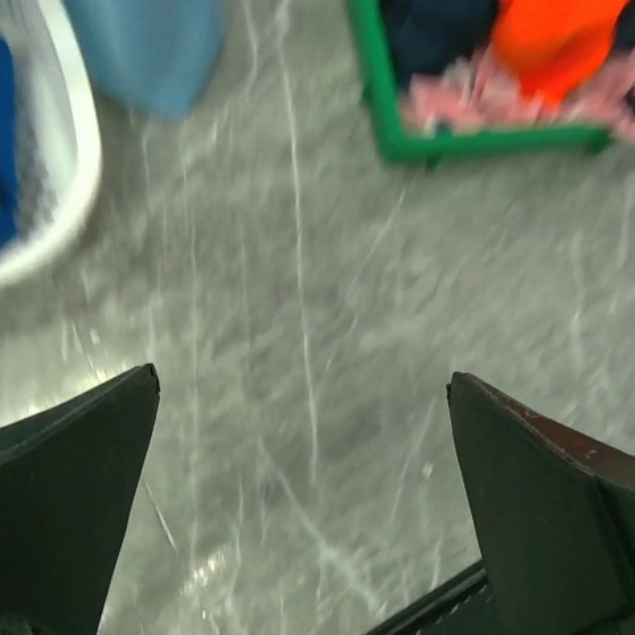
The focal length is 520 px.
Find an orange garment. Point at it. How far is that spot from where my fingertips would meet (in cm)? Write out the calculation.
Where the fingertips would meet: pixel (303, 382), depth ≈ 14.9 cm
Orange garment: pixel (553, 45), depth ≈ 31.8 cm
Forward = object depth − fingertip depth = 31.8 − 14.9 = 16.9 cm
Right of the fingertips ≈ 14.9 cm
Down from the fingertips ≈ -18.9 cm
Total distance = √(forward² + right² + down²) = √(16.9² + 14.9² + (-18.9)²) = 29.4 cm
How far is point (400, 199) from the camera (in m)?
0.398
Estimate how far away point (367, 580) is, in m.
0.349
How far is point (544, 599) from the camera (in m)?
0.087
